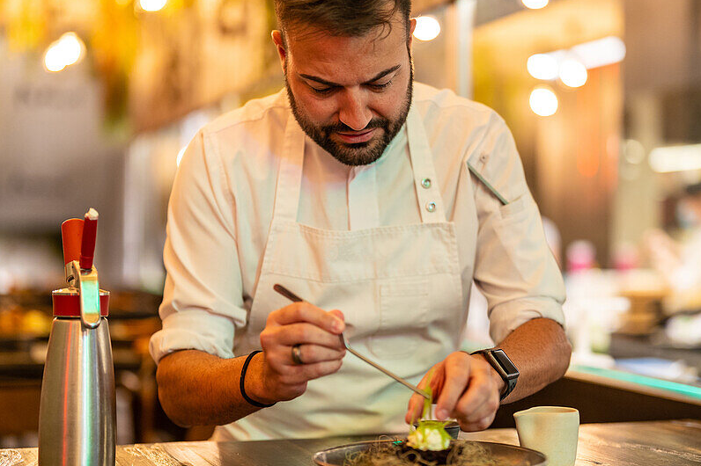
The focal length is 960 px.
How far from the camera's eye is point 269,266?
1.77 meters

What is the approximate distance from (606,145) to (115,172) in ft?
15.3

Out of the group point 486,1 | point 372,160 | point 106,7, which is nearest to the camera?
point 372,160

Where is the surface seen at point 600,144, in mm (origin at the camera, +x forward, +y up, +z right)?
(7503, 700, 1975)

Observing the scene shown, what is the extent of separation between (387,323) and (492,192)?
0.33 m

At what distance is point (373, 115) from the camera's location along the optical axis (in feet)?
5.34

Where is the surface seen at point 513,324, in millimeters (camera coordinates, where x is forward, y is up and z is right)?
(1749, -169, 300)

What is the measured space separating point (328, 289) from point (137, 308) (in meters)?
4.64

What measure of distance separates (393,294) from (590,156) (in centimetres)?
608

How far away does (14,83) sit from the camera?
9069 millimetres

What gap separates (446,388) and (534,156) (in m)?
4.83

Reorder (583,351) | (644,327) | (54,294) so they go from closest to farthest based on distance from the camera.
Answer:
(54,294) < (583,351) < (644,327)

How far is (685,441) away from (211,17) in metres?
4.74

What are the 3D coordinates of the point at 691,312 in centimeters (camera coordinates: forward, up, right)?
(578, -49, 208)

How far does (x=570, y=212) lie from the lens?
768 centimetres

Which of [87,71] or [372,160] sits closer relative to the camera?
[372,160]

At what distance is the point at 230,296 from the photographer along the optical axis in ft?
5.72

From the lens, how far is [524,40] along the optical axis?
414 cm

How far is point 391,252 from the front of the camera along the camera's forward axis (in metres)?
1.80

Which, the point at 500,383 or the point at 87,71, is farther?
the point at 87,71

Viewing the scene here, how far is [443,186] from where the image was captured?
6.10ft

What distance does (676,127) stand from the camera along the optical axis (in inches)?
267

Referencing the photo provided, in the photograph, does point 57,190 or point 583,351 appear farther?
point 57,190
